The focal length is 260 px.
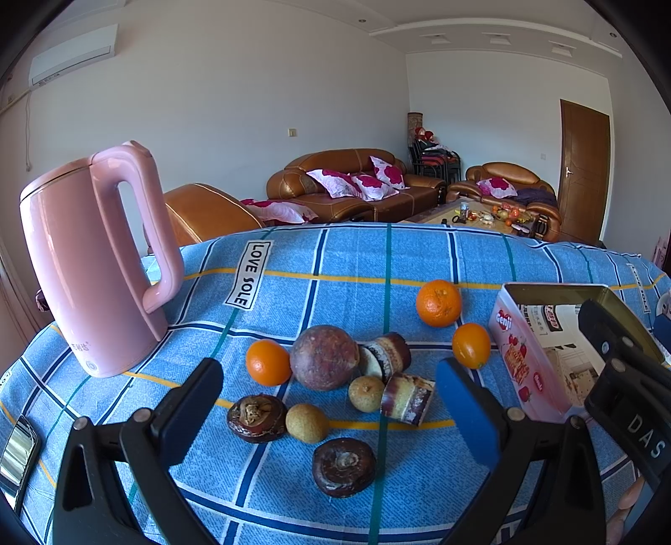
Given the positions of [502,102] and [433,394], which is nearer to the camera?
[433,394]

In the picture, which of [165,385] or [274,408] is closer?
[274,408]

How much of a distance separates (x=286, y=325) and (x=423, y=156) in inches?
154.95

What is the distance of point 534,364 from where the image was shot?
13.6 centimetres

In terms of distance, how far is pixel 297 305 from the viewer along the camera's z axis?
0.264 meters

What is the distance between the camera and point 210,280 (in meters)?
0.292

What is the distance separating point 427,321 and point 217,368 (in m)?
0.194

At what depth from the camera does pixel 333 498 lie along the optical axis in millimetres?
111

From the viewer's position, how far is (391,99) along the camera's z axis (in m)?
3.153

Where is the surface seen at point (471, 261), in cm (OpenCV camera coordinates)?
(16.7, -2.9, 26.5)

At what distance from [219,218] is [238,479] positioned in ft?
3.164

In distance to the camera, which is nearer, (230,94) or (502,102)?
(230,94)

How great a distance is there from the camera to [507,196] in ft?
8.125

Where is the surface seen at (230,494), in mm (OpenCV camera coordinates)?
(-59, 127, 109)

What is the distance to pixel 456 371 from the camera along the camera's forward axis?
0.089 metres

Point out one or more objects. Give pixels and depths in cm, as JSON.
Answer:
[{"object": "bench", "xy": [419, 260], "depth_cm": 27.5}, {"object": "smaller orange", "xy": [470, 345], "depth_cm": 17.9}, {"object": "largest orange", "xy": [438, 302], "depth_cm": 22.0}]

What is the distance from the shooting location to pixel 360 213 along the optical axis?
1976 millimetres

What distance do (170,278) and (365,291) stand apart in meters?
0.199
